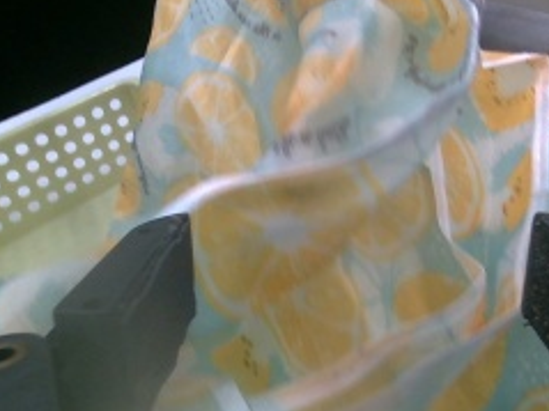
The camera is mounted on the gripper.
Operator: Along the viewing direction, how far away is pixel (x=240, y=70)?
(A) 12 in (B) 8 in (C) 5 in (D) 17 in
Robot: (C)
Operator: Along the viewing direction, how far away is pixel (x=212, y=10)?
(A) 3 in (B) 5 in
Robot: (B)
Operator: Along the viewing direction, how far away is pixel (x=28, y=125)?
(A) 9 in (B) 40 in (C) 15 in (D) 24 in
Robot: (C)
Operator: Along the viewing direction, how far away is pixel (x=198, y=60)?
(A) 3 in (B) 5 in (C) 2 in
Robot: (B)
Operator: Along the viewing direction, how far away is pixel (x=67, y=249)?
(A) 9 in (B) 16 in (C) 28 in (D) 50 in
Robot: (B)
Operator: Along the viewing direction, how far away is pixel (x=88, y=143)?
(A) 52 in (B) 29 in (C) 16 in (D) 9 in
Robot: (C)
